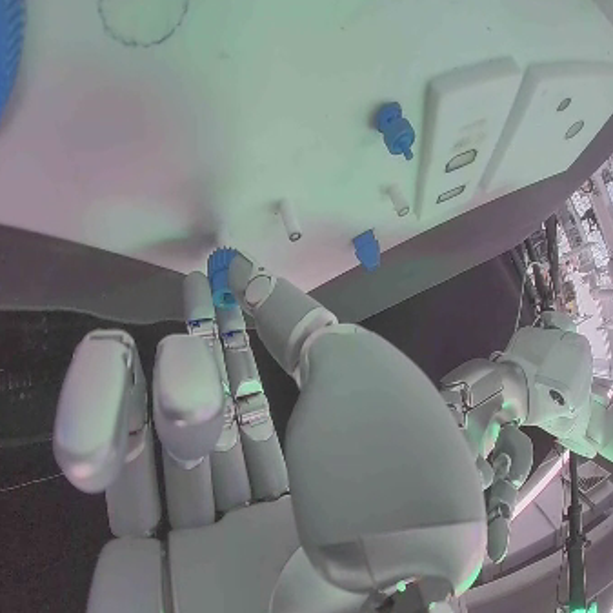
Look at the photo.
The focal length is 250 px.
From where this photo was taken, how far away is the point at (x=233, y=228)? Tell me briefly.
Looks like 14.4 cm.
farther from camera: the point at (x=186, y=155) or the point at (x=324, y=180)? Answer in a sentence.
That would be the point at (x=324, y=180).
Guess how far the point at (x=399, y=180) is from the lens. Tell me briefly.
Looks like 16.0 cm.
